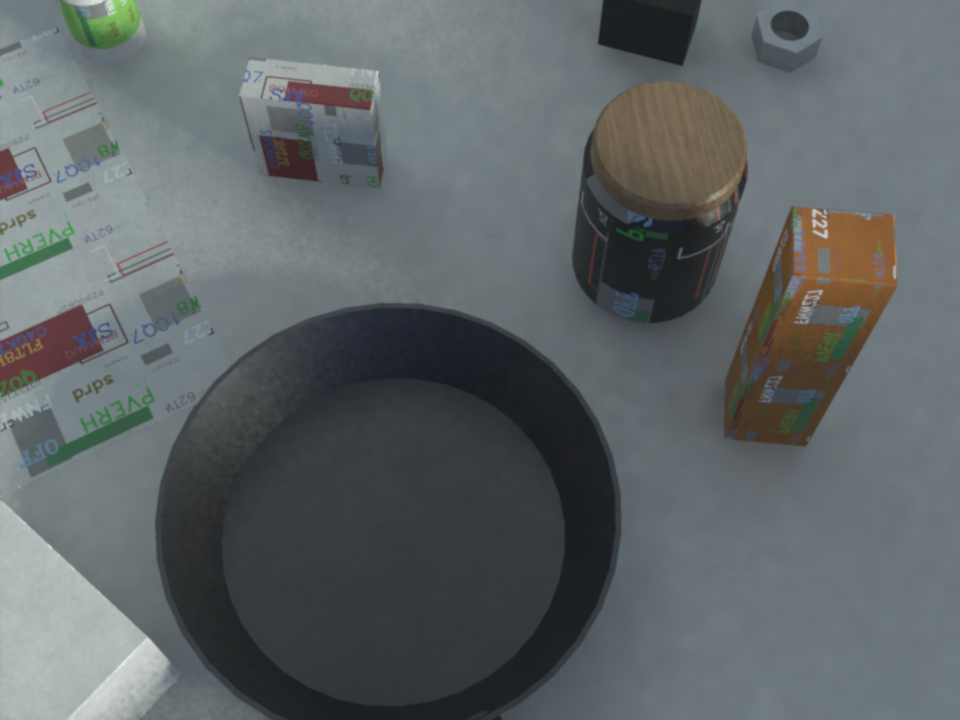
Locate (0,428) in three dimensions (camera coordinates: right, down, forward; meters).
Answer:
(-0.271, 0.039, 0.755)

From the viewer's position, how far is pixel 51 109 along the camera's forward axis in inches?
33.58

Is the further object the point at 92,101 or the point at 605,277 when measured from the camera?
the point at 92,101

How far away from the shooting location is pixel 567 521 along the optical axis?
2.375ft

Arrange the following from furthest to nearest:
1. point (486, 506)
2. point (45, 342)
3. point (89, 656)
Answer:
point (45, 342), point (486, 506), point (89, 656)

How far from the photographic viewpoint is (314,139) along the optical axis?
31.00 inches

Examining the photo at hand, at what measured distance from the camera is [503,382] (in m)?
0.746

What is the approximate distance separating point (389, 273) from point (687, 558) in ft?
0.798

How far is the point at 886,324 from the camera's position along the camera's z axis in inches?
30.88

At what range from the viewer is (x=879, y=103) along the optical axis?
2.804ft

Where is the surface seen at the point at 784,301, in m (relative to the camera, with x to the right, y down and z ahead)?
(0.138, -0.027, 0.606)

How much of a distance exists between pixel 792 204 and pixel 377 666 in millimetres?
377

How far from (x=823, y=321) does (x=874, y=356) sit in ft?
0.563

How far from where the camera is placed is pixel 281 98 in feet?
2.483

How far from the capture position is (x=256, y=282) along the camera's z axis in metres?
0.797

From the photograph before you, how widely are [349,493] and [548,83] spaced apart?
306 millimetres

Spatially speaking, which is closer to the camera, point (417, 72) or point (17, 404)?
point (17, 404)
